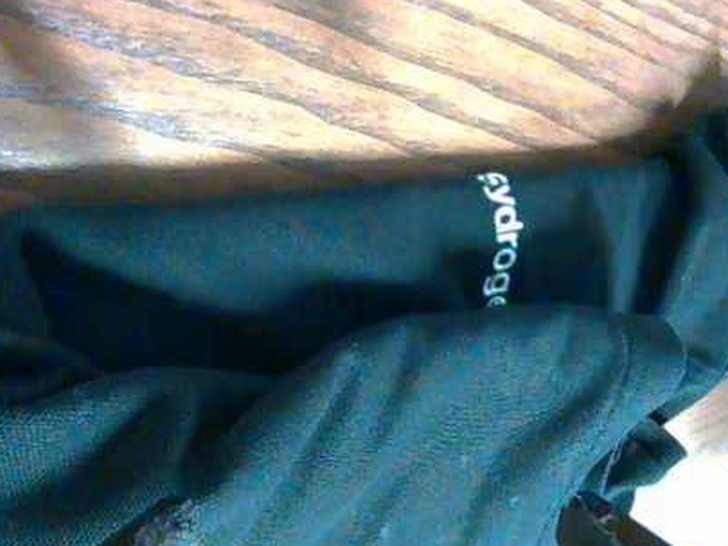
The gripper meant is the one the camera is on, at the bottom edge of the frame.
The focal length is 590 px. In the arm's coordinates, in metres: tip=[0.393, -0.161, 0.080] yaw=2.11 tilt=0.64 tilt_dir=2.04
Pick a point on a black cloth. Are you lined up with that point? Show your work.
Black cloth: pixel (236, 358)
Spot straight below the gripper: (198, 328)
Gap right in the image ≈ 0.009 m
Gap up in the image ≈ -0.011 m
Image right, in the arm's axes = (cos(yaw), sin(yaw)) = (cos(2.11), sin(2.11)) = (-0.513, 0.858)
Image up, in the arm's axes = (-sin(yaw), cos(yaw)) = (-0.858, -0.513)
Move = gap right × image right + gap up × image up = 0.009 × (-0.513, 0.858) + (-0.011) × (-0.858, -0.513) = (0.005, 0.013) m
New position = tip + move = (0.393, -0.161) + (0.005, 0.013) = (0.398, -0.148) m
Distance to move = √(0.005² + 0.013²) = 0.014 m
Lined up (within 0.02 m)? 0.014 < 0.02, so yes
